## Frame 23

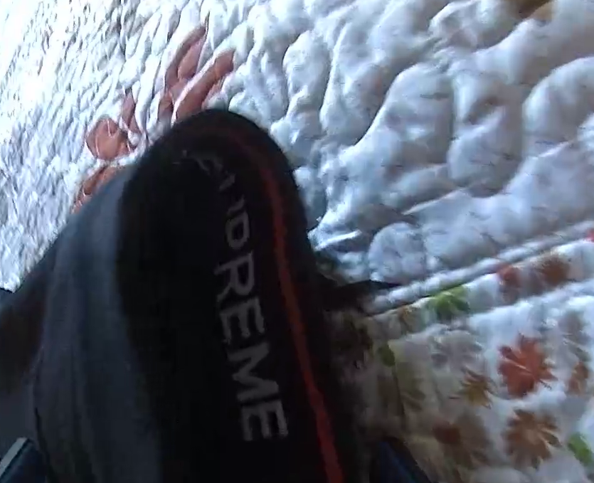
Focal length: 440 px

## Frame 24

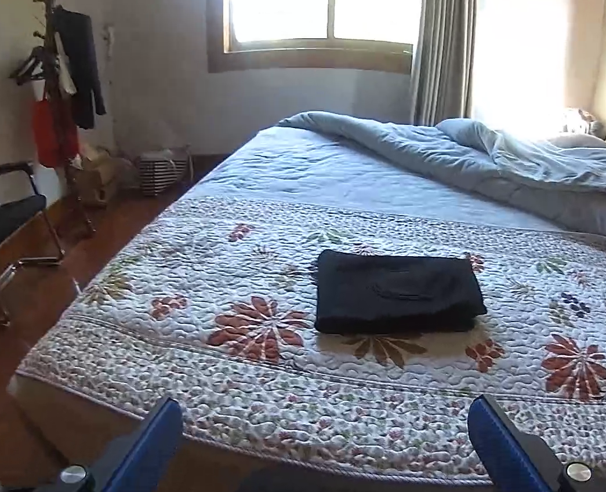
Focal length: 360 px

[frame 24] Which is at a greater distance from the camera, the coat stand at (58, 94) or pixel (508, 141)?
The coat stand at (58, 94).
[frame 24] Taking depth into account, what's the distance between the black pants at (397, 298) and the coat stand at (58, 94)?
84.1 inches.
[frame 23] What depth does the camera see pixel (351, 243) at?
5.2 inches.
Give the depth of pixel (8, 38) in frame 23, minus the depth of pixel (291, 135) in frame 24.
-39.0 inches.
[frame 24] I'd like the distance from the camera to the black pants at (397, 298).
25.0 inches.
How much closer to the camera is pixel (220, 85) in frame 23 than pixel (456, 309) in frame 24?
16.3 inches.
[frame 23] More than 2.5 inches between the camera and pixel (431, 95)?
Yes.
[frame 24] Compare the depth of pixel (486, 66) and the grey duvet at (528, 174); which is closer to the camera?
The grey duvet at (528, 174).
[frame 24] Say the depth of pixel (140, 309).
25.7 inches.
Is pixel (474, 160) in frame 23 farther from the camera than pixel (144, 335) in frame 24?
No.
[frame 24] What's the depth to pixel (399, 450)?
16.2 inches.
